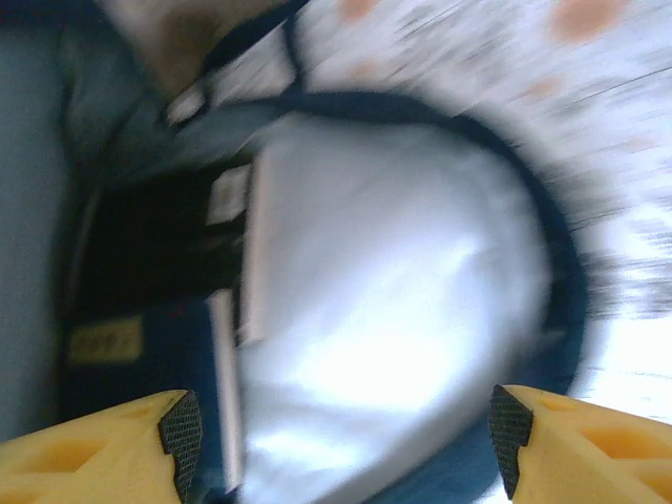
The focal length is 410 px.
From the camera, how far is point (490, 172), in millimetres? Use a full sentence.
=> In this image, the depth of point (490, 172) is roughly 267 mm.
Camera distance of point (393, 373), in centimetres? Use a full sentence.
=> The distance from the camera to point (393, 373) is 25.0 cm.
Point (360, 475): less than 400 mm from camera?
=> yes
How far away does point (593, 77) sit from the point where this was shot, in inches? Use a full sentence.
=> Looking through the camera, point (593, 77) is about 9.8 in away.
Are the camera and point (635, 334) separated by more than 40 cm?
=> no
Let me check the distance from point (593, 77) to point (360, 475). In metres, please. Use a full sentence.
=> A string stretched from point (593, 77) to point (360, 475) would measure 0.279 m.
